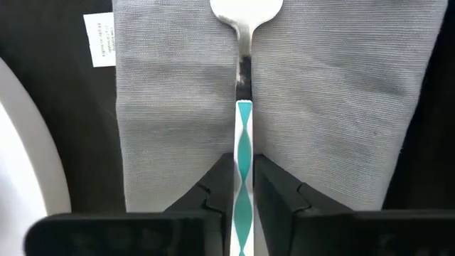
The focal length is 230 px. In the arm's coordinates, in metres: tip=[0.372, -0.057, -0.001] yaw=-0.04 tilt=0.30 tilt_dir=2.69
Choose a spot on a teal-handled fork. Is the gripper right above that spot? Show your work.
Teal-handled fork: at (243, 135)
Where the gripper would land: (249, 167)
Error right in the image ≈ -0.003 m
Error up in the image ≈ 0.017 m
Image right, in the arm's axes = (cos(yaw), sin(yaw)) = (cos(-0.04), sin(-0.04)) = (0.999, -0.040)
Image up, in the arm's axes = (-sin(yaw), cos(yaw)) = (0.040, 0.999)
Move = error right × image right + error up × image up = -0.003 × (0.999, -0.040) + 0.017 × (0.040, 0.999) = (-0.002, 0.017) m
Goal = tip + move = (0.372, -0.057) + (-0.002, 0.017) = (0.370, -0.040) m
Length of the move = √((-0.002)² + 0.017²) = 0.017 m
Lined up (within 0.02 m)? 0.017 < 0.02, so yes
